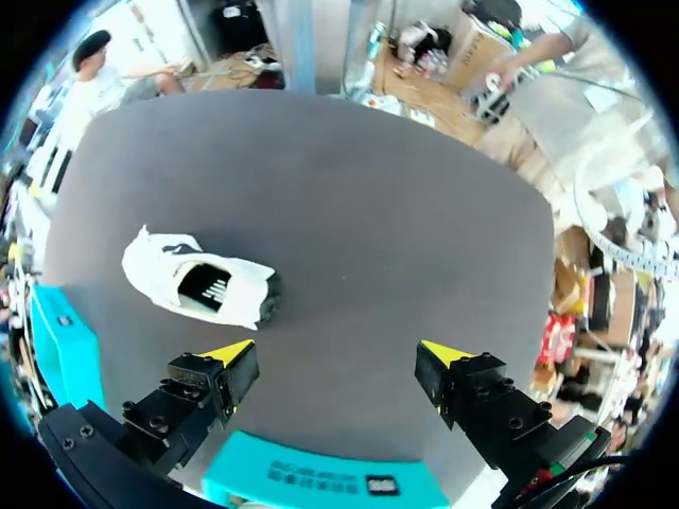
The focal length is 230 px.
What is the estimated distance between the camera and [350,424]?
29.3 centimetres

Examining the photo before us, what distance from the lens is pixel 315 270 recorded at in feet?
1.05

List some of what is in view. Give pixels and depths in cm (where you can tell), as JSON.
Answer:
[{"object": "teal box wall", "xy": [317, 473]}, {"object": "shoe", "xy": [201, 286], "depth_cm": 27.0}]

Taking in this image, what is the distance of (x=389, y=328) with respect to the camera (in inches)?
12.51

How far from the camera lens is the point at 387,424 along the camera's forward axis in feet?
0.97

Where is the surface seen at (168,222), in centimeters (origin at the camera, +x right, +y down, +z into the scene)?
(-30.4, -6.7, 31.5)

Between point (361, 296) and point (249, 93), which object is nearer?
point (361, 296)

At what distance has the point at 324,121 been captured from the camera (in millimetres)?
352

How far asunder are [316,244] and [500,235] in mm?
346

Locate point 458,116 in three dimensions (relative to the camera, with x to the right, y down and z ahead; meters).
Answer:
(0.928, -1.100, 1.278)

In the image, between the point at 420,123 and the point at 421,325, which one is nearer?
the point at 421,325

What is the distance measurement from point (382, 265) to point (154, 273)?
1.073 ft

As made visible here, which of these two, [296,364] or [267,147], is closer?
[296,364]

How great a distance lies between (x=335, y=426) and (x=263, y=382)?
0.14 meters

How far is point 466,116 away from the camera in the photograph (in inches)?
50.66

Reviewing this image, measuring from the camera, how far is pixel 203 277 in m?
0.27

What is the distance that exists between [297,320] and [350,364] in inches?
4.02

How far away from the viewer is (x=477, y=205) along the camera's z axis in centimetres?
35.3
